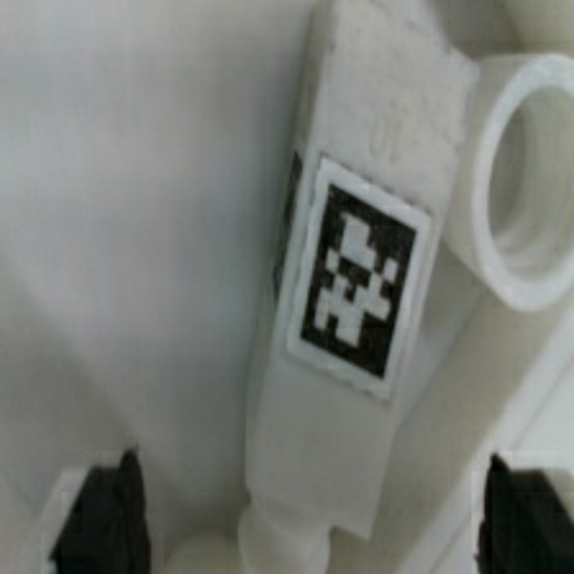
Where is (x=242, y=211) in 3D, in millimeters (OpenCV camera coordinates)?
(-14, -11, 112)

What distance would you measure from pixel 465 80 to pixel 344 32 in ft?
0.088

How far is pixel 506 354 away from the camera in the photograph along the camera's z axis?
0.114m

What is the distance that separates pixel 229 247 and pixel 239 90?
0.079 feet

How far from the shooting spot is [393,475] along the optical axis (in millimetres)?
130

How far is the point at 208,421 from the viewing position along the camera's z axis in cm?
12.1

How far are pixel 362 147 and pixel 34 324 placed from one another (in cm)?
9.2

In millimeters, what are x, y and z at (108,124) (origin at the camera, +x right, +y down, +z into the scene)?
(-47, -23, 105)

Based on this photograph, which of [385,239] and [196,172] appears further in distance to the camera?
[196,172]

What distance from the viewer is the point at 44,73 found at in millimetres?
102

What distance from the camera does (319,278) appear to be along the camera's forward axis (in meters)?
0.088

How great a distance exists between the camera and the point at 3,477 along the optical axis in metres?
0.117

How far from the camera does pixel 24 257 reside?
108mm

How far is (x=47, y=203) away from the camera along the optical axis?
4.20 inches

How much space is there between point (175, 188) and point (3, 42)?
0.045 m

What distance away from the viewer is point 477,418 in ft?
0.371

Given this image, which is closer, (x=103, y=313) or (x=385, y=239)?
(x=385, y=239)

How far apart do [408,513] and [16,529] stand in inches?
4.38

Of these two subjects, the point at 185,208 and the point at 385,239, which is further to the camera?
the point at 185,208

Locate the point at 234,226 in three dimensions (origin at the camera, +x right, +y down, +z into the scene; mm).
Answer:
(-16, -9, 113)

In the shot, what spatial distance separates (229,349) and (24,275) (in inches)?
2.19
